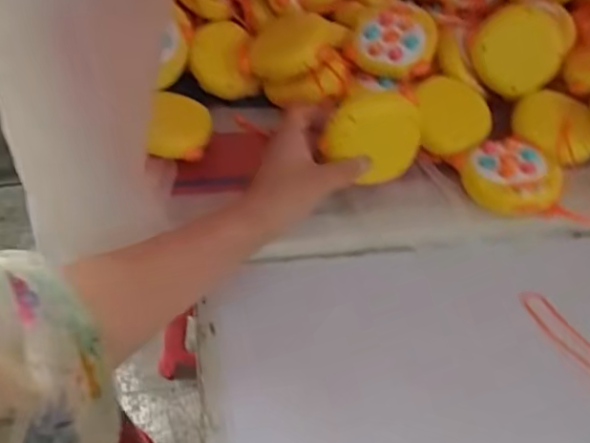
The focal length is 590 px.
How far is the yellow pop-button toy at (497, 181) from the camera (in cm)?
54.6
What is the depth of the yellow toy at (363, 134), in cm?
51.8
